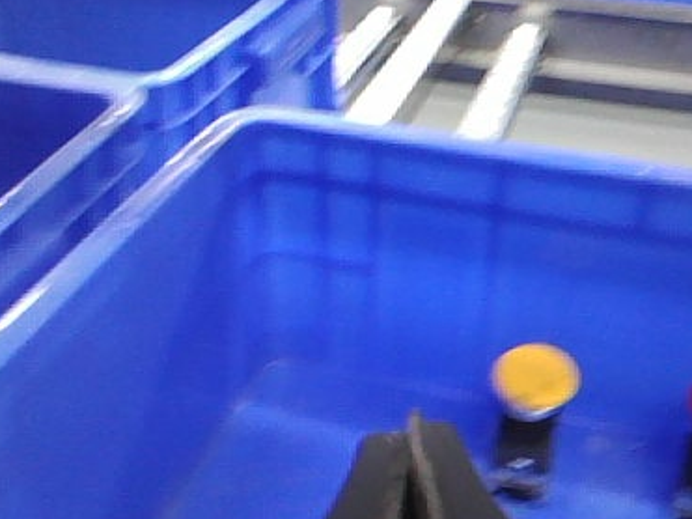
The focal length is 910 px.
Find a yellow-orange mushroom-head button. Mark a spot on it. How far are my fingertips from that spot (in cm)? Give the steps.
Where the fingertips would meet: at (409, 498), depth ≈ 11.7 cm
Yellow-orange mushroom-head button: at (536, 376), depth ≈ 42.1 cm
Ahead = object depth - fingertip depth = 42.1 - 11.7 = 30.4 cm
Right of the fingertips ≈ 6.0 cm
Down from the fingertips ≈ 2.6 cm
Distance = √(ahead² + right² + down²) = √(30.4² + 6.0² + 2.6²) = 31.1 cm
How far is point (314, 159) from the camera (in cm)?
45.6
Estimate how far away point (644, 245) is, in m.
0.43
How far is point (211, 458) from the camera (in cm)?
47.1
